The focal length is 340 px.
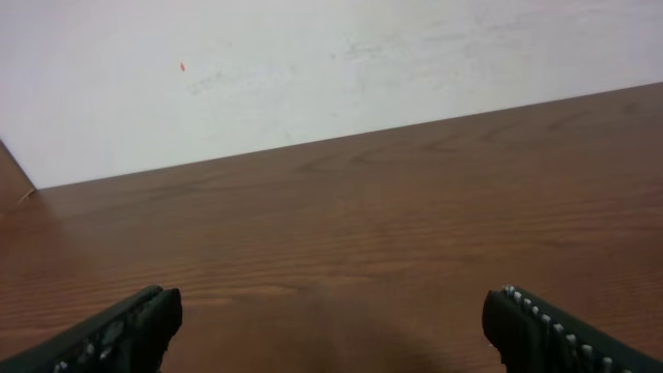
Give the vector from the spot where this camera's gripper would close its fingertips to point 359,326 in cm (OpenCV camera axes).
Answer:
(2.3, 8.2, 18.3)

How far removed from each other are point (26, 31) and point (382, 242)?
24.04 inches

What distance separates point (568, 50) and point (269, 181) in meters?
0.549

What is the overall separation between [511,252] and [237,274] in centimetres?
27.5

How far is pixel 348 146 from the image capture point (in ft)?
1.895

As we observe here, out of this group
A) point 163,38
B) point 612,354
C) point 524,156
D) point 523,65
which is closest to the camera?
point 612,354

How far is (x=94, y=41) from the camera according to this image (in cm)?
51.6

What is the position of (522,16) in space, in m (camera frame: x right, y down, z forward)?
(0.304, -0.276, 0.538)

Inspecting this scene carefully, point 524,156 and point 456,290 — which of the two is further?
point 524,156

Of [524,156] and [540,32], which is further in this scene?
[540,32]

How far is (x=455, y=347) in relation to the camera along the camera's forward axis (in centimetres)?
25.1

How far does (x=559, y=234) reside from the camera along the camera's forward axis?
33.1cm

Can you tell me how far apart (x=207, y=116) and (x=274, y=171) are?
16.3 cm

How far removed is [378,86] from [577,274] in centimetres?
40.4

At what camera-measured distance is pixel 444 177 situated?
0.449 m

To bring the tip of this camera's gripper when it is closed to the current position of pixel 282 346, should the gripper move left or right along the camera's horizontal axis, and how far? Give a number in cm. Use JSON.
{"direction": "left", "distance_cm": 4.1}

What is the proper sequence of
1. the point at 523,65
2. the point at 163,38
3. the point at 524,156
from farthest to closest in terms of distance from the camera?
the point at 523,65, the point at 163,38, the point at 524,156

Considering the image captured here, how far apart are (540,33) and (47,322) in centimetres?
77.2

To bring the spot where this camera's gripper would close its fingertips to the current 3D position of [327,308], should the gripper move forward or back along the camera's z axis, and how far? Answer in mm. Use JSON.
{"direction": "forward", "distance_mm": 205}

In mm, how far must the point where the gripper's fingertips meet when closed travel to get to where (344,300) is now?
220

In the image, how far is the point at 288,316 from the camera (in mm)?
298

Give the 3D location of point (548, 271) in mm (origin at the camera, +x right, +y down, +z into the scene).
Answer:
(190, 75, 295)

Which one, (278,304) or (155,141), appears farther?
(155,141)

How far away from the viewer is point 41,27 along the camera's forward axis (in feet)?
1.646

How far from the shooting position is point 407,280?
312mm

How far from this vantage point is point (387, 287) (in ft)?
1.013

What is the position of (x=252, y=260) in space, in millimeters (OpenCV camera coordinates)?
(-89, 80, 368)
